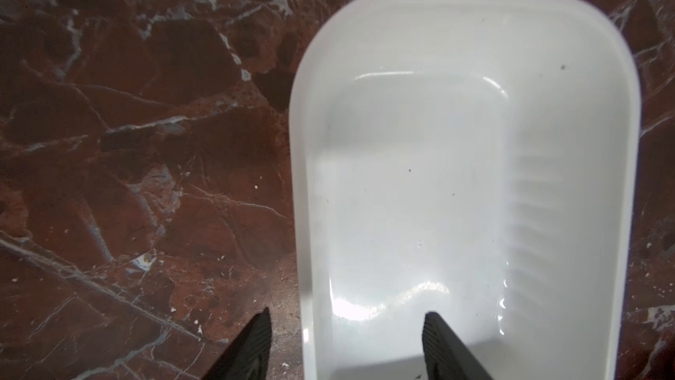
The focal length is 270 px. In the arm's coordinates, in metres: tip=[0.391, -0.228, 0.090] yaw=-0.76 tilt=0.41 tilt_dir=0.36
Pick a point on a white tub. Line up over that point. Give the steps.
White tub: at (465, 106)
Spot straight below the gripper: (324, 244)
Gap right in the picture: about 0.095 m
Gap up in the picture: about 0.084 m
Picture right, in the arm's axes = (cos(yaw), sin(yaw)) = (cos(-0.76), sin(-0.76)) = (0.725, -0.689)
Picture up, in the arm's axes = (-sin(yaw), cos(yaw)) = (0.689, 0.725)
Move = gap right * picture right + gap up * picture up = 0.095 * (0.725, -0.689) + 0.084 * (0.689, 0.725) = (0.127, -0.005) m
New position = tip + move = (0.391, -0.228) + (0.127, -0.005) = (0.518, -0.233) m
Length of the move = sqrt(0.127^2 + (-0.005)^2) = 0.127 m
Lined up to begin with (within 0.02 m)? 0.127 >= 0.02, so no
